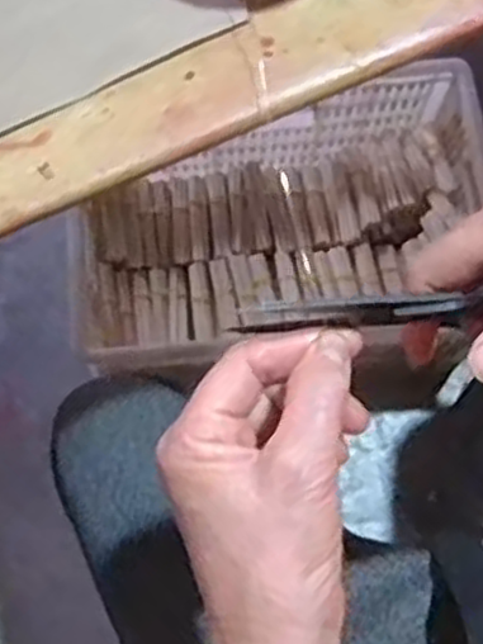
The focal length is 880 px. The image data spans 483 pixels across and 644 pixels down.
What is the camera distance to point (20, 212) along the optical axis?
1.143 ft

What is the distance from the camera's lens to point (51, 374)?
1120mm

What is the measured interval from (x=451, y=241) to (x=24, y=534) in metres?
0.84

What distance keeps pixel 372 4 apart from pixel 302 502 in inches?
8.58

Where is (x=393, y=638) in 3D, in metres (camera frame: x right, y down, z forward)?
(0.081, 0.168, 0.493)

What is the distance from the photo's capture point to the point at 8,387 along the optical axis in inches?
43.09

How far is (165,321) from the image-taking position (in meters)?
0.95

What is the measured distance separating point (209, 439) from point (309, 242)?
677mm

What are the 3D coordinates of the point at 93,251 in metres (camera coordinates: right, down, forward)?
(-0.161, -0.077, 0.952)

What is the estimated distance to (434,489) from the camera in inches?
37.22

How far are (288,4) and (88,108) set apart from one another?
101mm

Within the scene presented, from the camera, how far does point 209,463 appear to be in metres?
0.32

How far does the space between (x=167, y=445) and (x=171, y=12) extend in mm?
188

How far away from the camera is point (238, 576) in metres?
0.30

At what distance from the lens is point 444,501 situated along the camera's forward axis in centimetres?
94.7

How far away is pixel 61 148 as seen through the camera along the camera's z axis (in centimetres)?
35.7

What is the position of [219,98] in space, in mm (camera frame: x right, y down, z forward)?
(-9, -95, 366)
